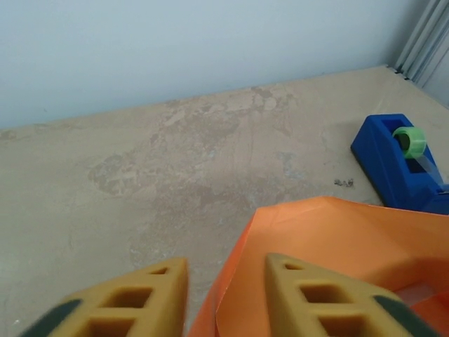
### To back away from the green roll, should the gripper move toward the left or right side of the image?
Left

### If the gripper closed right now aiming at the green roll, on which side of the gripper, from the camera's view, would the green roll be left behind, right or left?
Right

